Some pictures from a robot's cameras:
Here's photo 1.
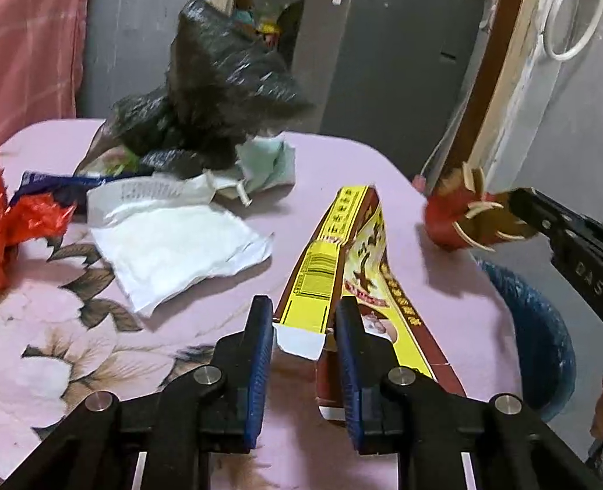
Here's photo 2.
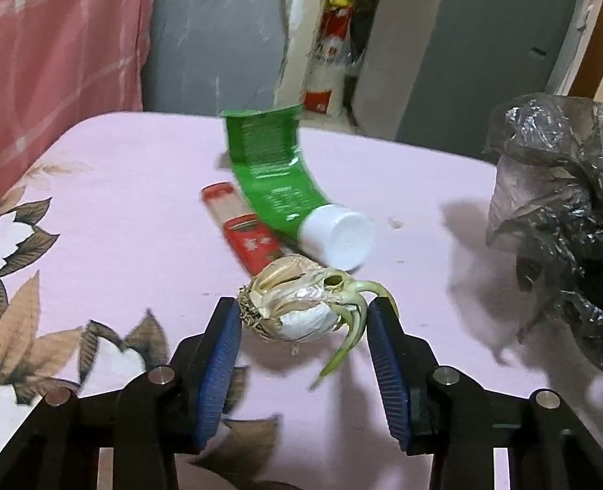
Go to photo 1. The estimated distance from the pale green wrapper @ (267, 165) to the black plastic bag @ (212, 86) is 7.7 centimeters.
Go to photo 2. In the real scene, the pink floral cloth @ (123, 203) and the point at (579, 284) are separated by 25.1 centimeters, point to point.
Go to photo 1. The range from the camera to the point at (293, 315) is 12.4 centimeters.
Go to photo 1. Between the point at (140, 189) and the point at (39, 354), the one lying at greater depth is the point at (140, 189).
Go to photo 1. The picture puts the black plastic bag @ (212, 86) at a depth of 18.4 centimeters.
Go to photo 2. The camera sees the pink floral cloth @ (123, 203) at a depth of 19.6 centimeters.
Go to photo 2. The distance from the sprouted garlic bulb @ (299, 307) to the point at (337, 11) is 145.6 centimeters.
